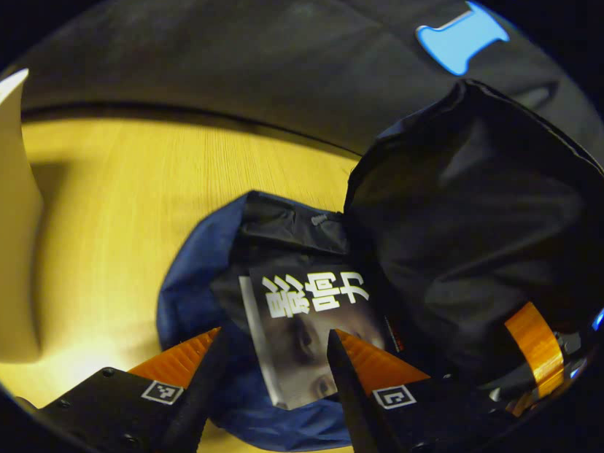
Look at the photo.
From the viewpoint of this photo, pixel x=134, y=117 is 253 mm away.
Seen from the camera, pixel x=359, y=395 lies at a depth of 64 mm.
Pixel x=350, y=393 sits 72 mm from the camera.
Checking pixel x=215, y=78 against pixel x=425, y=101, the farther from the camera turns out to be pixel x=425, y=101.
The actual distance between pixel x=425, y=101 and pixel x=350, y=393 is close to 535 mm.
